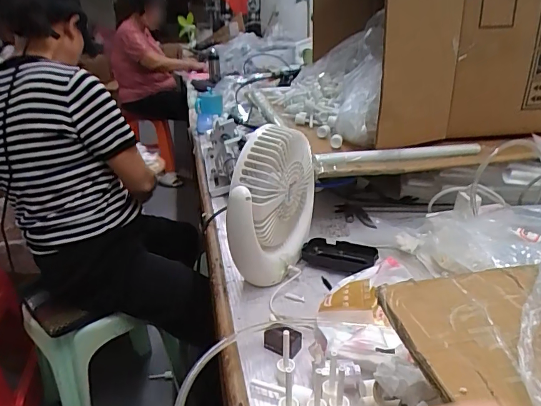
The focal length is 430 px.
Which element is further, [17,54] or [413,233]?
[17,54]

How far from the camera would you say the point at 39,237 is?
936 millimetres

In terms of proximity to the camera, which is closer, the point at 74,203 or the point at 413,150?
the point at 413,150

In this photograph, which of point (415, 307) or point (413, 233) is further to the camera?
point (413, 233)

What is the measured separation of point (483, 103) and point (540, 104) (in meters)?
0.11

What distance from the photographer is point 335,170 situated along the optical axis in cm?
70.5

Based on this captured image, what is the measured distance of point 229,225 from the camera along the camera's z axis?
557mm

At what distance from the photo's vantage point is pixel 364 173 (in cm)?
72.1

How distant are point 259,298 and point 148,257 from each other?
1.543ft

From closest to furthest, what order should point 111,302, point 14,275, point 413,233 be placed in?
point 413,233, point 111,302, point 14,275

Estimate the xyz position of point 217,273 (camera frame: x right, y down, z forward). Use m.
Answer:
(-0.079, 0.104, 0.637)

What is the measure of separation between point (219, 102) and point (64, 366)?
0.92 metres

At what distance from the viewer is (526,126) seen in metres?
0.86

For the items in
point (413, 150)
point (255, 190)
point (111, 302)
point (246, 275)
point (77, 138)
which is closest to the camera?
point (255, 190)

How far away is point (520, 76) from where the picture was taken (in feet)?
2.61

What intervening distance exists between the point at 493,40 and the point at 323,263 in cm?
51.6

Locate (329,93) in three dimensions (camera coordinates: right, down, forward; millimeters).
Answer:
(130, -241, 950)

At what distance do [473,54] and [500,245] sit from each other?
0.39 meters

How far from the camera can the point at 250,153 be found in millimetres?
544

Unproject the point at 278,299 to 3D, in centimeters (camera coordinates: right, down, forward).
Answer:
(1.2, 13.3, 59.5)

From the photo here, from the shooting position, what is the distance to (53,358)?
1004mm

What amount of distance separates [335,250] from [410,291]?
289 millimetres

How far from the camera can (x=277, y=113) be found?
1.04 m
